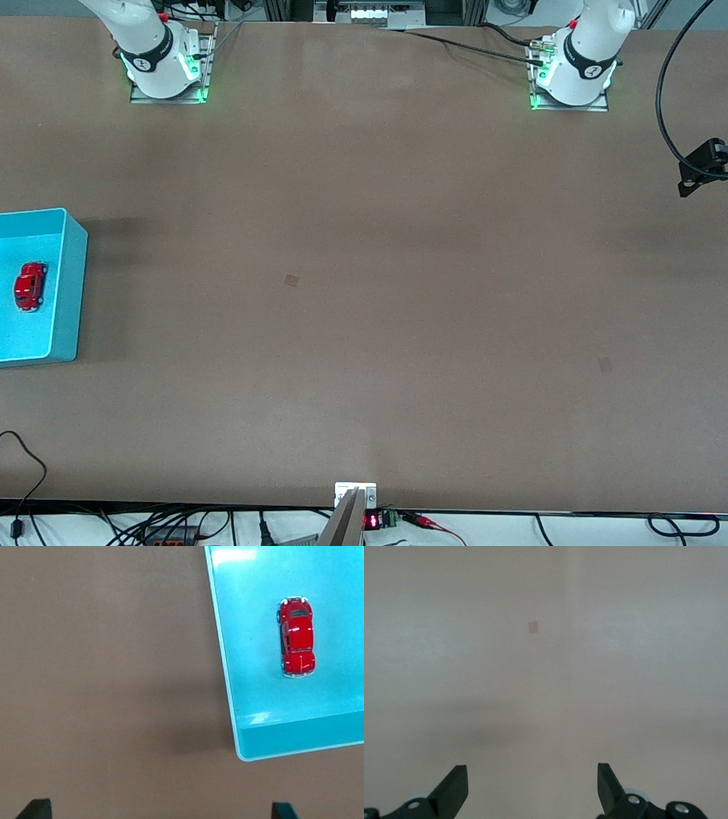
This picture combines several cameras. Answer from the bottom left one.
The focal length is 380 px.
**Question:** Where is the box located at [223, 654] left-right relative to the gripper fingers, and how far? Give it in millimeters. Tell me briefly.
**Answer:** 56 millimeters to the right, roughly.

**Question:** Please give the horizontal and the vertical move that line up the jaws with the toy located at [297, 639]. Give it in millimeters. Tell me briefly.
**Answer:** Go 163 millimeters to the right and 69 millimeters up.

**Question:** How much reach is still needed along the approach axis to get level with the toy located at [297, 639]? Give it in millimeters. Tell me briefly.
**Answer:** It's 359 millimeters.

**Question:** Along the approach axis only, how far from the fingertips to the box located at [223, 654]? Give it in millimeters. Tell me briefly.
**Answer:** Around 311 millimeters forward.

